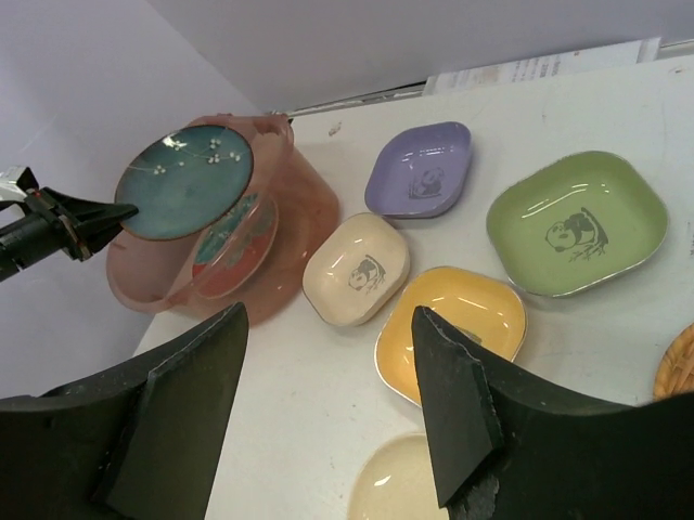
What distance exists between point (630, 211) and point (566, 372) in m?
0.165

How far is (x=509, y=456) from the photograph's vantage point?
0.063 m

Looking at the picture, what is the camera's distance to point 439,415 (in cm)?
11.0

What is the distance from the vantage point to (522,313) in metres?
0.392

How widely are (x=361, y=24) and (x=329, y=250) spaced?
373mm

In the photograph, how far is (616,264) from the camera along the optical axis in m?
0.389

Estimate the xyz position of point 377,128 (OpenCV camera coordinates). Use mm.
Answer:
(51, -232, 712)

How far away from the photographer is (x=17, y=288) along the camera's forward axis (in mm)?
730

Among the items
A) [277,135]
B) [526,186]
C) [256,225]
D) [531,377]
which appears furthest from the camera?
[277,135]

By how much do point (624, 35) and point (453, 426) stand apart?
610 mm

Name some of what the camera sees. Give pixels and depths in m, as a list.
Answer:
- paper sheet [542, 67]: 0.571 m

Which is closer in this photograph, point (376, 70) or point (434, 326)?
point (434, 326)

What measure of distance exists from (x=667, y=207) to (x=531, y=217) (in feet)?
0.392

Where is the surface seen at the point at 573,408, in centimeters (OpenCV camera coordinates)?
(3.3, 2.1, 6.2)

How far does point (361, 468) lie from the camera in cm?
43.8

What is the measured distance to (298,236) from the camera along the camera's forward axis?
0.657 m

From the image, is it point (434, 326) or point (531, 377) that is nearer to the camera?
point (531, 377)

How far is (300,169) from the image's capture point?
577 mm
